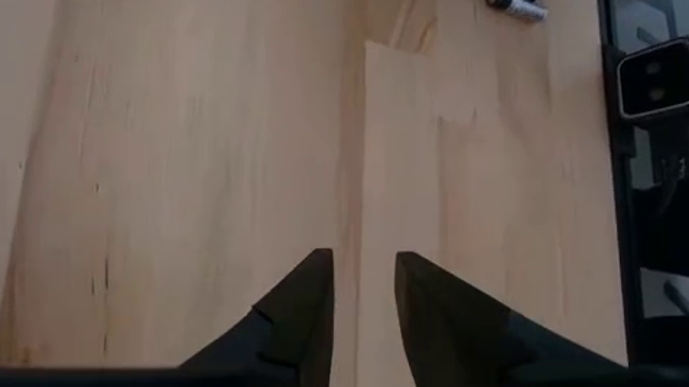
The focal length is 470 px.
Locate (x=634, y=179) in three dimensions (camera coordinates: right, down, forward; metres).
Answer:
(0.197, -0.009, 0.327)

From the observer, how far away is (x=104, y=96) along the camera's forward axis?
0.176m

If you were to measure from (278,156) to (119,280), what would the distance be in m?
0.082

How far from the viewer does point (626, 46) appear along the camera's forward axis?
0.353m

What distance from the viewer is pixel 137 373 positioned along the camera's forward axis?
0.034m

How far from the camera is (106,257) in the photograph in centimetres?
16.8

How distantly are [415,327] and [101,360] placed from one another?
12.8 centimetres

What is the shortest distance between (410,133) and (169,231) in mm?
131

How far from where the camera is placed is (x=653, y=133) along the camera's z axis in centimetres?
31.3

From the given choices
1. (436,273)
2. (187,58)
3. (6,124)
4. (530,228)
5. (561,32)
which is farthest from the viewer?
(561,32)

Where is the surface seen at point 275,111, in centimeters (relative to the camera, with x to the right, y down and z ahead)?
(-3.2, -3.7, 21.0)

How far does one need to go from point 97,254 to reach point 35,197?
30 mm

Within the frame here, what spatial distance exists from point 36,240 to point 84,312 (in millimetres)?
30

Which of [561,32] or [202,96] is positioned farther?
[561,32]

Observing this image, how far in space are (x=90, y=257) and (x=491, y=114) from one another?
0.222 m

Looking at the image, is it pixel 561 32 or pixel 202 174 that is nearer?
pixel 202 174

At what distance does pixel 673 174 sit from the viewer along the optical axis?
1.021 ft

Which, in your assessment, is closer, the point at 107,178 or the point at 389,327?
the point at 107,178

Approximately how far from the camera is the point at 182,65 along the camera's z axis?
0.193 meters

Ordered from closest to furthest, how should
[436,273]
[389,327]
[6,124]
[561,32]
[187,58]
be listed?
[436,273] → [6,124] → [187,58] → [389,327] → [561,32]

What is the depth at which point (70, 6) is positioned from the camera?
0.571 feet

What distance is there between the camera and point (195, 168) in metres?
0.189

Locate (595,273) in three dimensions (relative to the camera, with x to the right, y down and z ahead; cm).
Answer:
(15.7, 5.0, 30.1)
